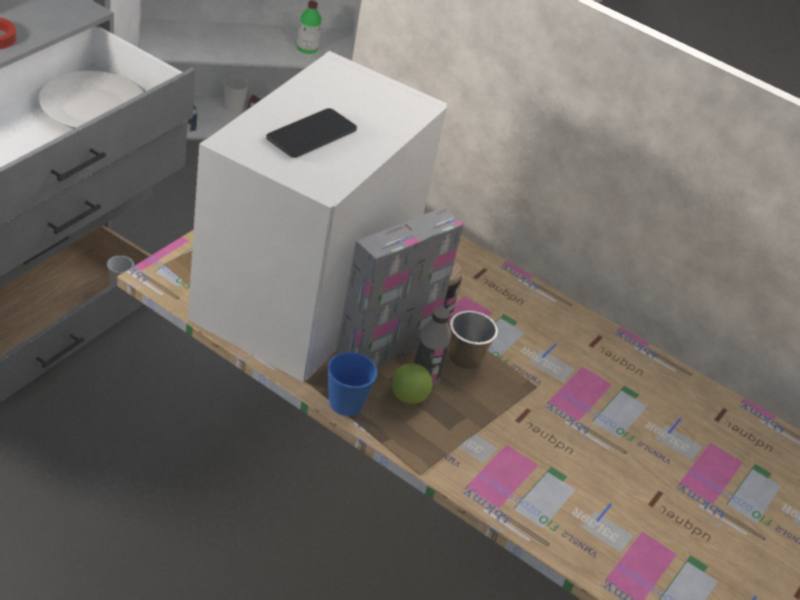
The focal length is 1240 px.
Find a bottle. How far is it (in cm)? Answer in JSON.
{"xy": [434, 344], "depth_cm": 220.7}
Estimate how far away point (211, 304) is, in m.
2.25
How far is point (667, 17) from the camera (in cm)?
502.1
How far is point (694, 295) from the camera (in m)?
2.47
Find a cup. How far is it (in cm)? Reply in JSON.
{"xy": [350, 382], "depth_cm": 222.3}
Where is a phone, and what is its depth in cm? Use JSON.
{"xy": [311, 132], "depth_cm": 210.9}
